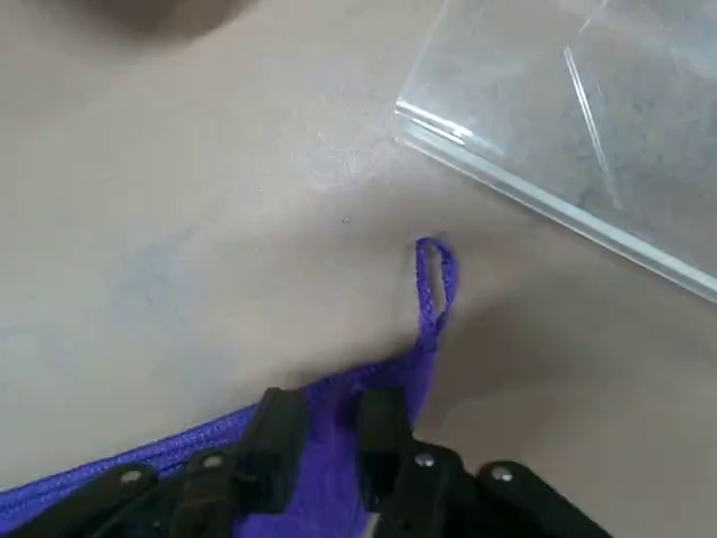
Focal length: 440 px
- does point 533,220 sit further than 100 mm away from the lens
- Yep
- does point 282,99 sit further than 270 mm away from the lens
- Nope
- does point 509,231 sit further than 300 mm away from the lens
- Nope
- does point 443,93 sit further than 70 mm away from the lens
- Yep
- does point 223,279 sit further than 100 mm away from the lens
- Yep
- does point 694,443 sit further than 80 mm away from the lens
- Yep
